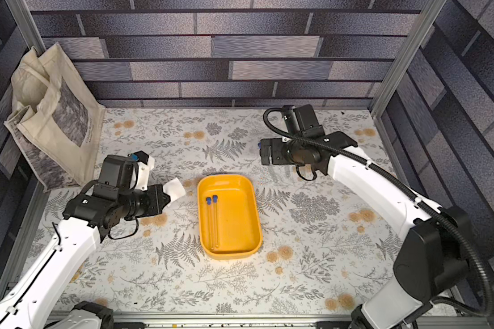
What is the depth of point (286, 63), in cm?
112.8
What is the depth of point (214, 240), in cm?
90.3
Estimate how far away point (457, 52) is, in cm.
87.4
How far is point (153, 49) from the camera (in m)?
1.08
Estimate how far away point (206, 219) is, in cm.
94.7
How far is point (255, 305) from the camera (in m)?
0.81
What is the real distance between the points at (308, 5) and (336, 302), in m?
0.82
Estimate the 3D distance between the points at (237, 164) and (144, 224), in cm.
35.8
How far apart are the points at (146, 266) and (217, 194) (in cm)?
29.3
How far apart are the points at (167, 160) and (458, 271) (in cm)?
79.7
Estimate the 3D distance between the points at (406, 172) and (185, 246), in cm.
78.4
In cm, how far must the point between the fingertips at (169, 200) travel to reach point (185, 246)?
18.0
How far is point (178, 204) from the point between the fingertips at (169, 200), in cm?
18.5
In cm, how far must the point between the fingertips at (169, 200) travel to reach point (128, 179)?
18.8
